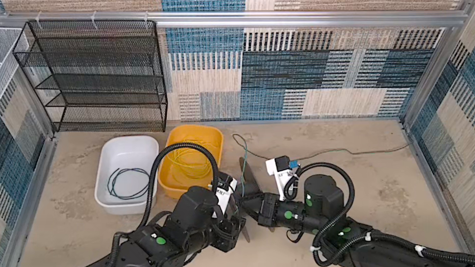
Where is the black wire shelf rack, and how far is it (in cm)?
(91, 74), 112.3 cm
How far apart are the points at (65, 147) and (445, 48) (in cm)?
116.3
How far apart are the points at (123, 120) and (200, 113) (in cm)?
25.9
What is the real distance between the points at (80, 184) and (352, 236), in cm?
76.5
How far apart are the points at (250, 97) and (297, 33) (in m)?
0.251
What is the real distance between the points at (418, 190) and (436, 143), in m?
0.176
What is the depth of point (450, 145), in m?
1.074
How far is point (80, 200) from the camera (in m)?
1.047
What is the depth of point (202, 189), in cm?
65.4
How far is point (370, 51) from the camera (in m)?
1.096
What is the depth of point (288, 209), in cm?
74.2
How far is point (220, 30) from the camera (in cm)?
103.0
